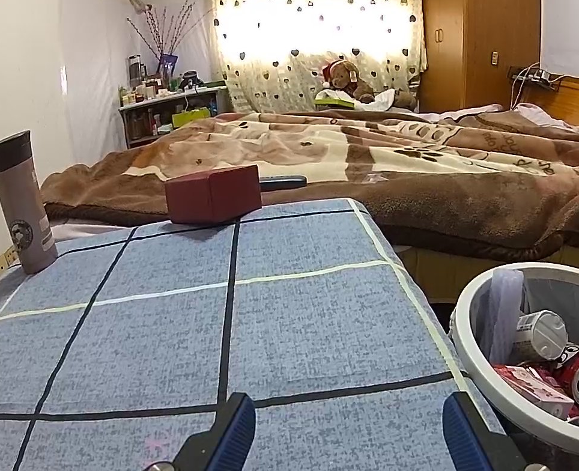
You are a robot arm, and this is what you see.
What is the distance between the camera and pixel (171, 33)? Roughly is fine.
That's 237 cm.

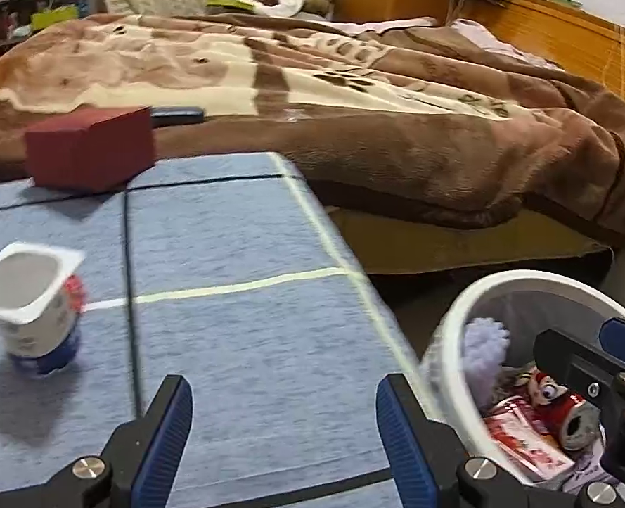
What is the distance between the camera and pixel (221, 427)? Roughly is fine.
That's 21 cm.

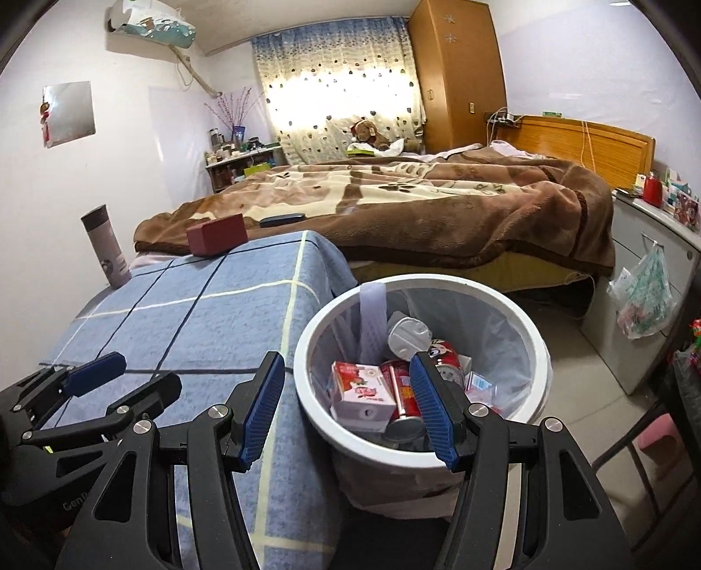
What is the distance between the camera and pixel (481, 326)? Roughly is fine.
That's 29 cm.

